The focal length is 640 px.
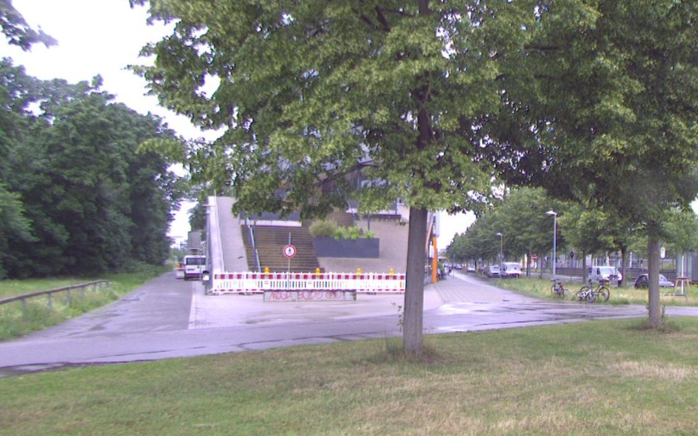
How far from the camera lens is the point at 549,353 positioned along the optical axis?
11.4 metres

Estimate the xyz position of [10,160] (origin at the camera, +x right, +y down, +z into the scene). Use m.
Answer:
(-24.21, -3.87, 50.35)

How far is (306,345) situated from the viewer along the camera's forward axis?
12.4 m

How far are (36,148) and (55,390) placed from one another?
162 feet

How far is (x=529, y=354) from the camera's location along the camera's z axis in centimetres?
1148

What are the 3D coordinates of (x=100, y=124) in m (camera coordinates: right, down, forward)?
(-19.05, -6.88, 53.47)

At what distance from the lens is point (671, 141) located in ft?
29.3

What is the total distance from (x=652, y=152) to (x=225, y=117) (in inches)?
270

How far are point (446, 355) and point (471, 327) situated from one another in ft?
18.7

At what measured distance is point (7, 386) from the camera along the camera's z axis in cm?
843

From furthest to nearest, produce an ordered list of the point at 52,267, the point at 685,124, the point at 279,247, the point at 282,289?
1. the point at 52,267
2. the point at 279,247
3. the point at 282,289
4. the point at 685,124

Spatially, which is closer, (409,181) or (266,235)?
(409,181)

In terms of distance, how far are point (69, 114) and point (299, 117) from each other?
49.8m

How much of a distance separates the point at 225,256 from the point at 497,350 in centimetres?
2758

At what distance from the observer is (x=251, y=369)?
9.80m

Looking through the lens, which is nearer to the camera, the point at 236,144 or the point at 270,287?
the point at 236,144

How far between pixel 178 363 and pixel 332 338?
14.2 ft

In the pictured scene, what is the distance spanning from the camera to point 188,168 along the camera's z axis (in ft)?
30.6

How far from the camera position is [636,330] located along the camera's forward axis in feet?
51.3

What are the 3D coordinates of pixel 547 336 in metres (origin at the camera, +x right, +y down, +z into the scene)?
(4.73, 2.70, 14.68)

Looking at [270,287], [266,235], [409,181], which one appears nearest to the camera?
[409,181]

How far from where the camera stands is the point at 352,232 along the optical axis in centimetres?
3983
